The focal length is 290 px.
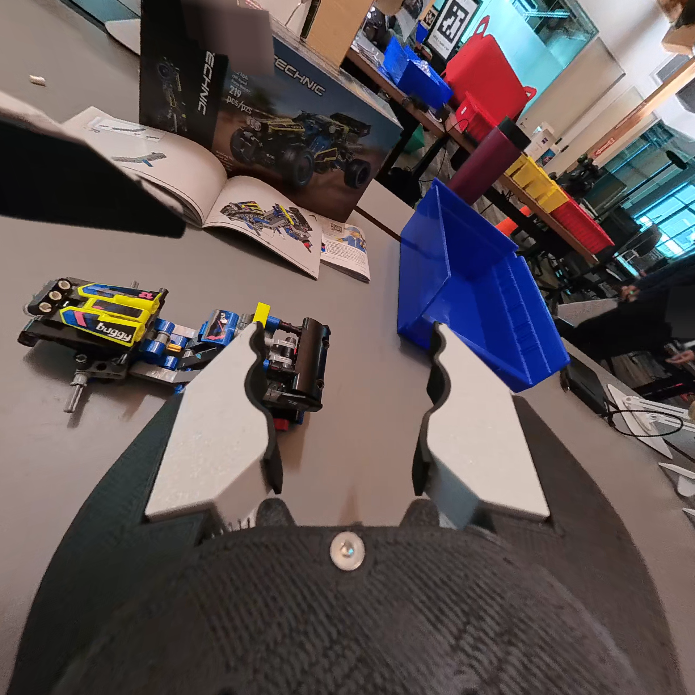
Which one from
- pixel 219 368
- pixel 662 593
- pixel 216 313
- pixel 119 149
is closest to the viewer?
pixel 219 368

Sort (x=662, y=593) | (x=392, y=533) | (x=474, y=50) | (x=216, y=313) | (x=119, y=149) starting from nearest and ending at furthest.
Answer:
(x=392, y=533), (x=216, y=313), (x=119, y=149), (x=662, y=593), (x=474, y=50)

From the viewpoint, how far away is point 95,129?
0.277 m

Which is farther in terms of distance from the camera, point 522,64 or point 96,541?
point 522,64

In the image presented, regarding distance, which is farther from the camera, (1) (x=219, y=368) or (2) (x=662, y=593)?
(2) (x=662, y=593)

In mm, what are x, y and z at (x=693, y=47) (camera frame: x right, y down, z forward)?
(4654, -4031, 3924)

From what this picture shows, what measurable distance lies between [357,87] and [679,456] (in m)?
1.281

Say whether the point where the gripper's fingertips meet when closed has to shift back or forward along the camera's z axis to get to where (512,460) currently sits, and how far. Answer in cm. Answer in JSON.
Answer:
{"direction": "back", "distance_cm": 8.4}

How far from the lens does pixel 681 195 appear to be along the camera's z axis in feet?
16.332

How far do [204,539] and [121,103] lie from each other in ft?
1.521

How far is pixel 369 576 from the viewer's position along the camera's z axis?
4.7 cm

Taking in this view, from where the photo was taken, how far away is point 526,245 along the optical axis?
443.1 cm

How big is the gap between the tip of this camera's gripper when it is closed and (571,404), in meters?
0.687

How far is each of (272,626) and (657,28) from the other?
855.9 cm

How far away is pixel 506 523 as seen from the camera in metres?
0.057

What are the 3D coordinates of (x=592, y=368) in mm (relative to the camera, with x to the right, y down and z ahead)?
(713, 62, 849)

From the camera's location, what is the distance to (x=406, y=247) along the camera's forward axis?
480 mm

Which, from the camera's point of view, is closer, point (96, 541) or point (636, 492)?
point (96, 541)

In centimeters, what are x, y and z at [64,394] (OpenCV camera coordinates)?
(-16.7, 2.8, 17.2)

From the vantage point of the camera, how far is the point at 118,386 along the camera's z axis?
18.8 centimetres

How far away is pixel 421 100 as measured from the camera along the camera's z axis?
4.486 ft

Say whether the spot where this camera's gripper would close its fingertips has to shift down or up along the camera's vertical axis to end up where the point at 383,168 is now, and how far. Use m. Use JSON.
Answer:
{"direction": "up", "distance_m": 1.108}

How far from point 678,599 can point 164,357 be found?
0.799 meters

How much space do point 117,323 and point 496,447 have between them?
18.8cm

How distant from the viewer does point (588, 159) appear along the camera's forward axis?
5.887 ft

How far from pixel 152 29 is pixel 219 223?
6.27 inches

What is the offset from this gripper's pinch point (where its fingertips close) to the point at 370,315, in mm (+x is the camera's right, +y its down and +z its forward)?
(29, -26, 216)
